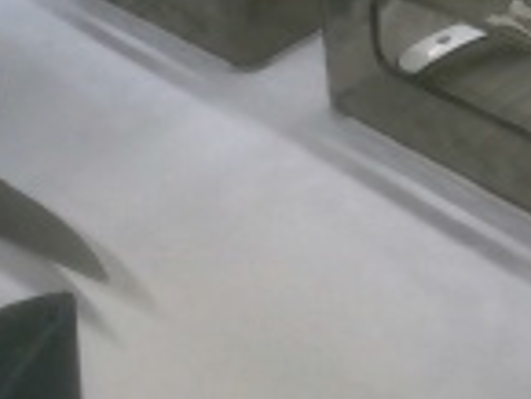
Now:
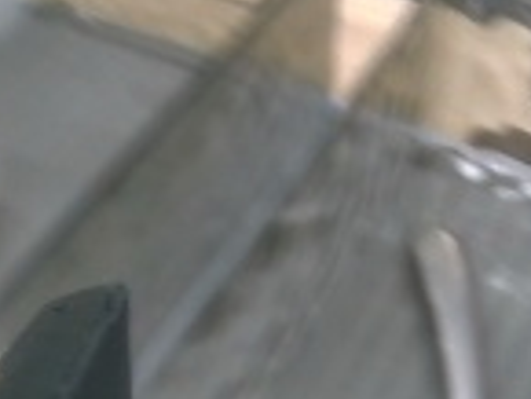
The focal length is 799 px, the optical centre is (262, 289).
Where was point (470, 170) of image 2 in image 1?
out of view
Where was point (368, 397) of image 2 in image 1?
out of view
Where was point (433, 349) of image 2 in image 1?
out of view
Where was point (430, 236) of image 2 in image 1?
out of view
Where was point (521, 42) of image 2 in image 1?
out of view
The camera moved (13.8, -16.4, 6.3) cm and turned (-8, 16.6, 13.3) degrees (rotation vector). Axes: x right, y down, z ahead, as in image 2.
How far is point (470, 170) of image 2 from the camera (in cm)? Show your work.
Match in image 1: out of view, so can't triangulate
Depth by eye ≈ 28.3 cm
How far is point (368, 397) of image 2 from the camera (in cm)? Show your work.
Match in image 1: out of view, so can't triangulate
Depth by eye ≈ 23.6 cm
